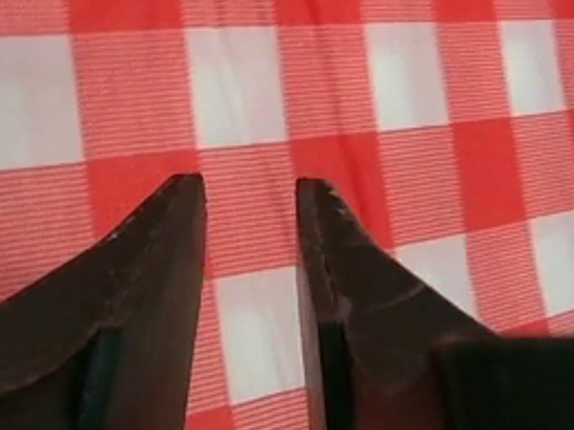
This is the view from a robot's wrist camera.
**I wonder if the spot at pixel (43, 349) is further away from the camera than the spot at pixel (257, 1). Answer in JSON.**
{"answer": false}

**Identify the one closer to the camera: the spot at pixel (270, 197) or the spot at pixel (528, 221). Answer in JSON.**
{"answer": "spot at pixel (270, 197)"}

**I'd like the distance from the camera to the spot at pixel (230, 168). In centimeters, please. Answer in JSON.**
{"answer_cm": 22.8}

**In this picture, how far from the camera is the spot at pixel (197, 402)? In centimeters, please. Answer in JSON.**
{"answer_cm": 22.1}

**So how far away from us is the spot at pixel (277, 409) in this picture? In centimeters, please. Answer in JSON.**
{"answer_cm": 23.3}

